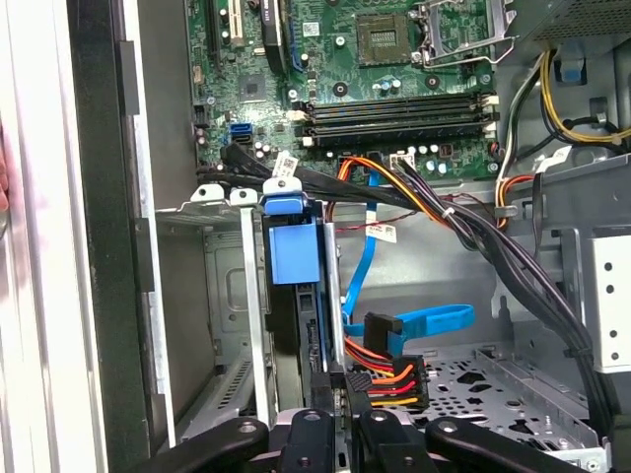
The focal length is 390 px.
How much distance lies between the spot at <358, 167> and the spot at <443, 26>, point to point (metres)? 0.138 metres
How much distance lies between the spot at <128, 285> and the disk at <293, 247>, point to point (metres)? 0.071 metres
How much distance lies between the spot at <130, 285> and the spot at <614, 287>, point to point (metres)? 0.210 metres
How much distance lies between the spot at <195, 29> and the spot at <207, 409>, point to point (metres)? 0.288 metres
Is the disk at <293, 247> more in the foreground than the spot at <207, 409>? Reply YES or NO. YES
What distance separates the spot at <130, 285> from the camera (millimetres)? 162 millimetres
